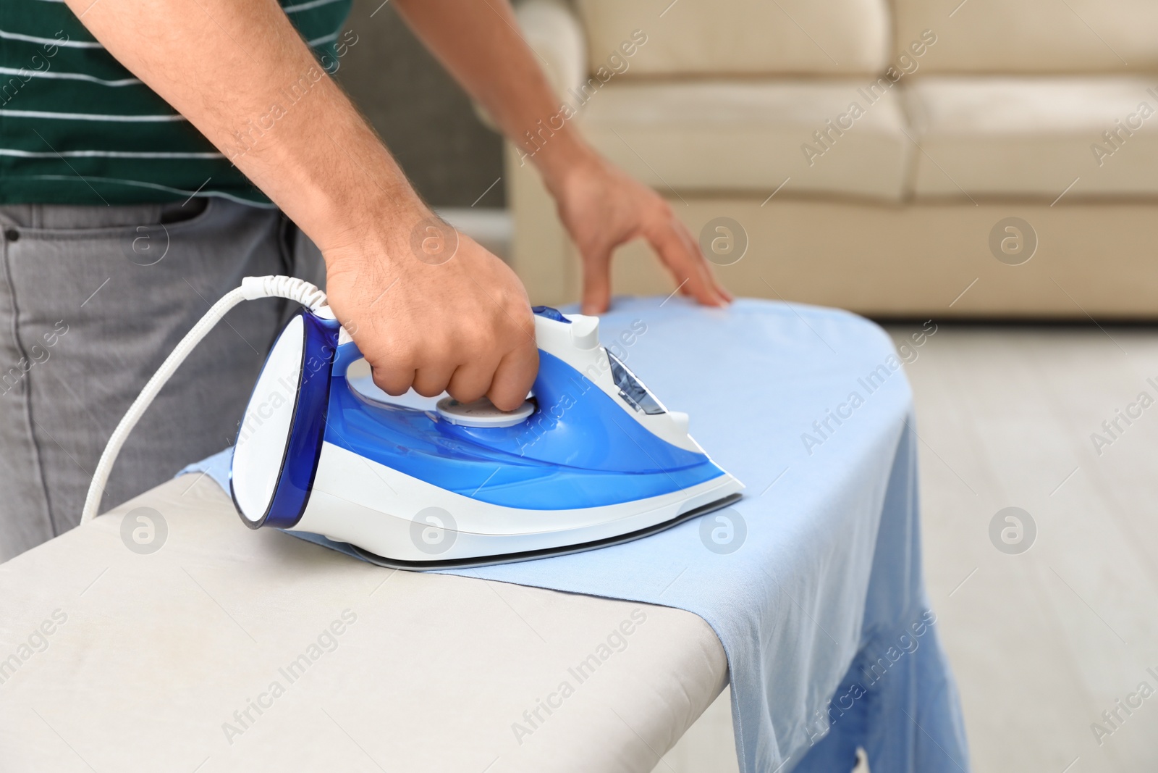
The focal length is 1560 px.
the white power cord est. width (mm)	7
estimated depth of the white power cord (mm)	848
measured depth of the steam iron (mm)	853
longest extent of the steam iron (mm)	337
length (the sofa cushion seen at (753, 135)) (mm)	605
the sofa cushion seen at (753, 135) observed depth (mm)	2398
